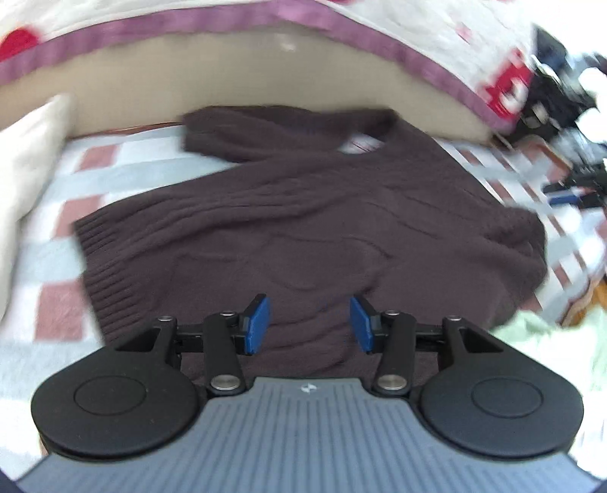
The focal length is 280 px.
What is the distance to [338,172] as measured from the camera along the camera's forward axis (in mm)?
421

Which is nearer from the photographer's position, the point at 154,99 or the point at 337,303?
the point at 337,303

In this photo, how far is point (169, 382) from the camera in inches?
2.27

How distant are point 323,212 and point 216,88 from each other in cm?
27.6

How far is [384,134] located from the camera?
1.729ft

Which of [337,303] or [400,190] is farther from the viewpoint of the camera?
[400,190]

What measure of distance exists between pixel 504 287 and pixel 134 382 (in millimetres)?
421

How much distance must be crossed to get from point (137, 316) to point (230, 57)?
0.386 meters

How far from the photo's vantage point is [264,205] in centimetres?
34.5

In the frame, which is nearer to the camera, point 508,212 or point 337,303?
point 337,303

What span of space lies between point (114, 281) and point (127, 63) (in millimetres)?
319

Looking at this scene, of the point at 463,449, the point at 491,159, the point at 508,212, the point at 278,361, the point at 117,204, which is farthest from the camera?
the point at 491,159

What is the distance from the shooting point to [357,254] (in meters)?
0.331

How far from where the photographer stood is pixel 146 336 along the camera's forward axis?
3.21 inches

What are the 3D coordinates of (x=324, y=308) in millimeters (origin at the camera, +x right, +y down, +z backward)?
(14, 67, -272)

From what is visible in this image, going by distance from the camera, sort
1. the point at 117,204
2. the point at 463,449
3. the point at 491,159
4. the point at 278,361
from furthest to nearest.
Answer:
the point at 491,159 → the point at 117,204 → the point at 278,361 → the point at 463,449

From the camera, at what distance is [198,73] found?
0.367m

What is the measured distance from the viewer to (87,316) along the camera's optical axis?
210mm

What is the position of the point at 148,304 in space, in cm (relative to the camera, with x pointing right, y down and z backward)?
(-15.5, 6.3, -23.7)

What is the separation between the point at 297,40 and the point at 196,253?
14.45 inches

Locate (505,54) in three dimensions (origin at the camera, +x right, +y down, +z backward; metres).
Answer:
(0.516, -0.490, -0.492)

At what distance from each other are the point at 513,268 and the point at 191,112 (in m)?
0.569

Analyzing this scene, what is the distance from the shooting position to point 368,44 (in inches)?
16.25
